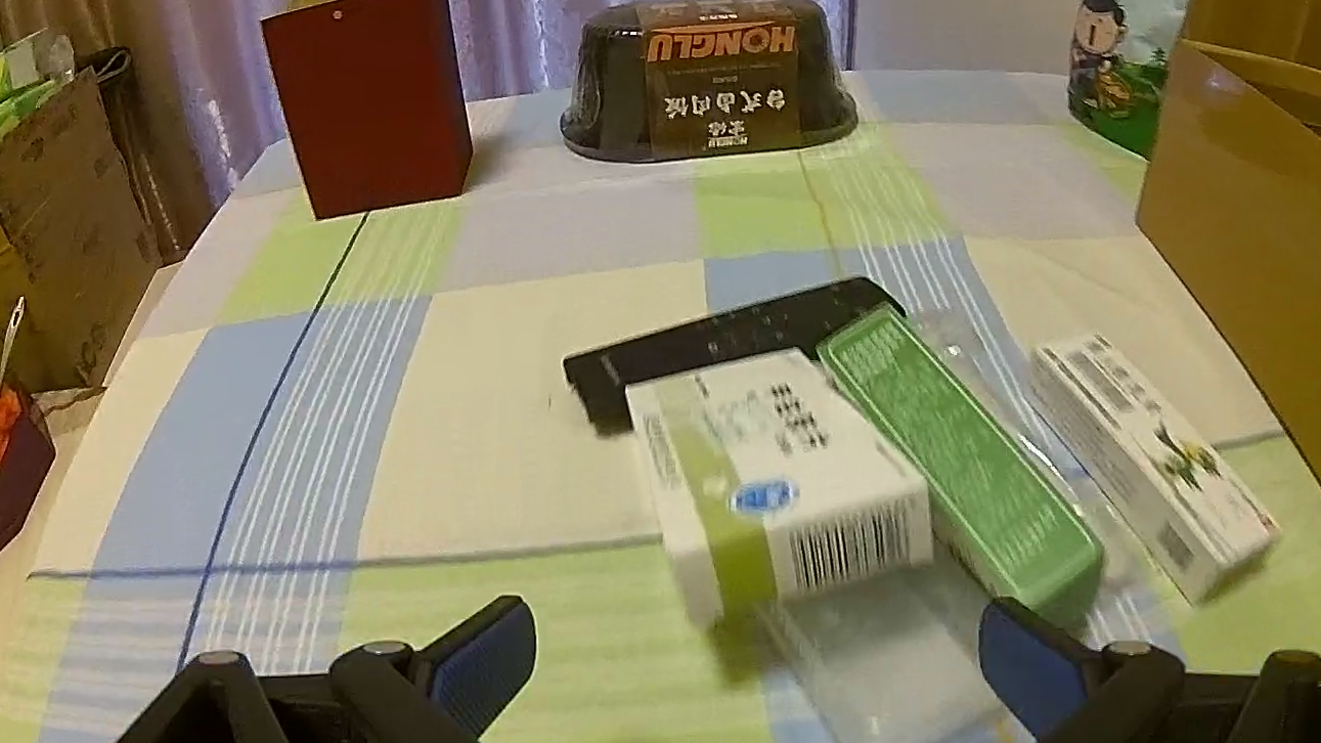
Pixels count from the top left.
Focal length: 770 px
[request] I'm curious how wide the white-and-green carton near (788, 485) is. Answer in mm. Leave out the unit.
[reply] 70
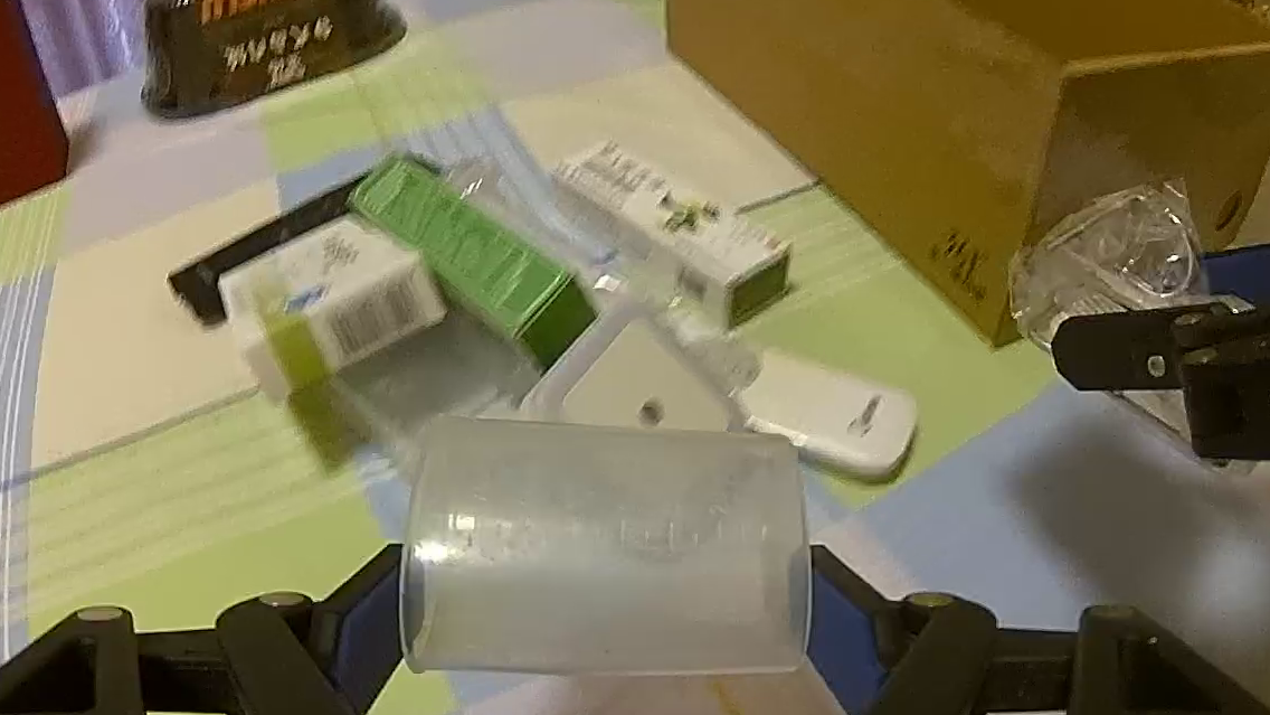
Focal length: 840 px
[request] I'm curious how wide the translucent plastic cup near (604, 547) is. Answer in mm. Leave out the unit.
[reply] 46
